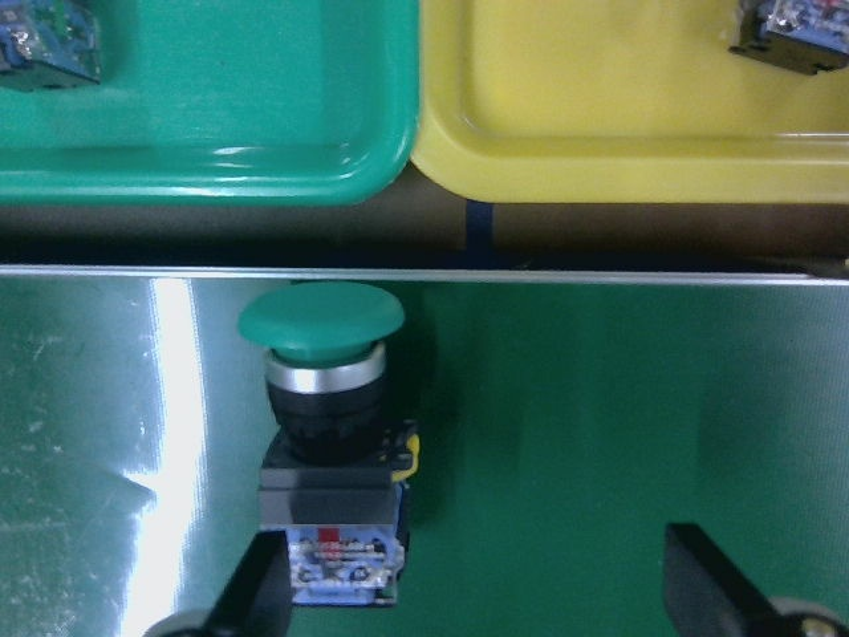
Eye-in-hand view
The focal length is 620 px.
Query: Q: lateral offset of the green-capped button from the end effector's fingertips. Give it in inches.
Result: left 1.4
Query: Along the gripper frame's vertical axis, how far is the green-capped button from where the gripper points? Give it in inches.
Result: up 2.3
